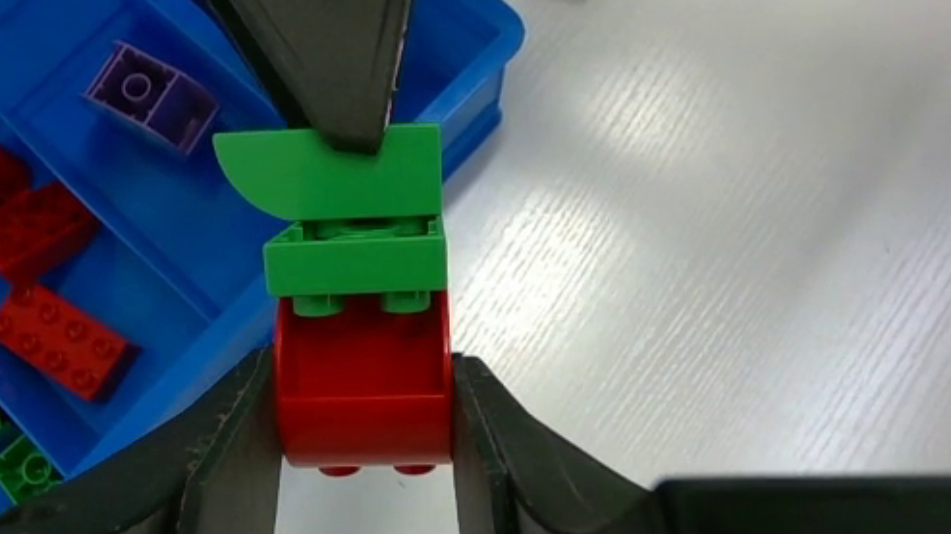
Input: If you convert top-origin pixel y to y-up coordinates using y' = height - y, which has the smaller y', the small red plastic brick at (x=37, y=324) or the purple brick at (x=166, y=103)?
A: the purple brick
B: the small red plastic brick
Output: B
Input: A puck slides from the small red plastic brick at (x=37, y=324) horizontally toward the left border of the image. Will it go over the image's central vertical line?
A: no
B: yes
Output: A
